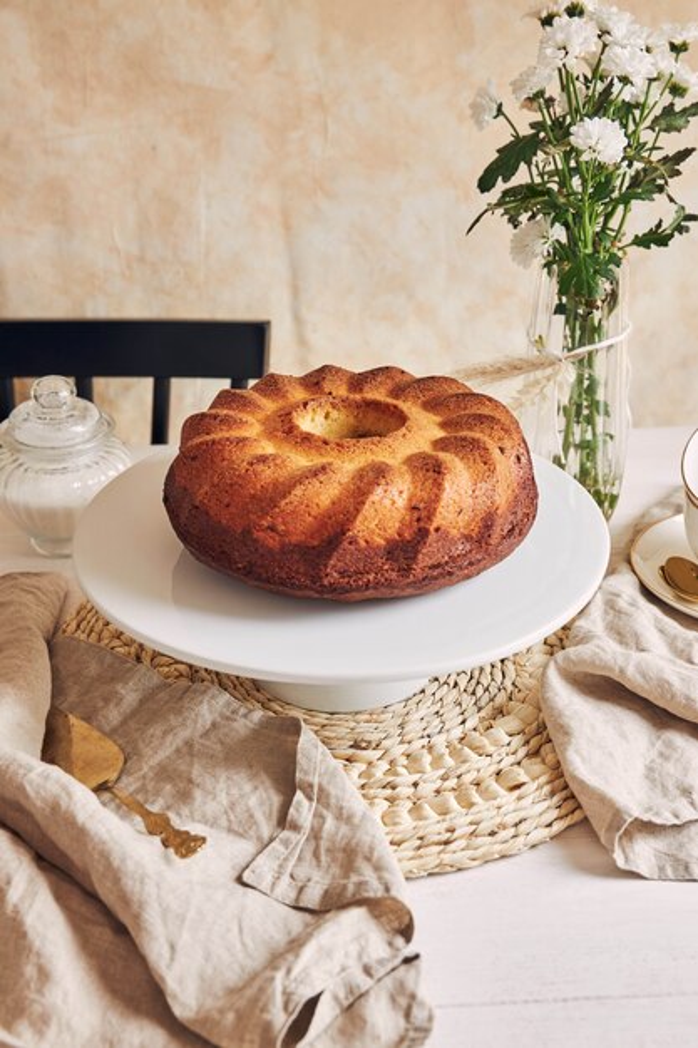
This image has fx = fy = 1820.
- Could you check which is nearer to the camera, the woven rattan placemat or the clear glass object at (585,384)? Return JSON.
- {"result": "woven rattan placemat"}
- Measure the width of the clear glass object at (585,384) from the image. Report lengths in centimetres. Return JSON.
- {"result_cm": 6.3}
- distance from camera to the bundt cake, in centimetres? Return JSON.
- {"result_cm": 107.2}
